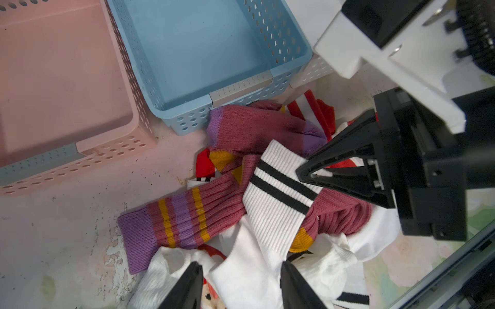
Lining my fingers up with the white ribbed black-striped sock seen at (277, 198) takes a sideways move of 0.039 m right.
The planar move that aligns the end effector with the blue basket seen at (214, 53) is 0.048 m left and 0.114 m up.
The side offset from the fingertips to the pink basket seen at (71, 95) works out to 0.261 m left.
The remaining forward travel before the fingers are even with the pink basket seen at (71, 95) is 0.219 m.
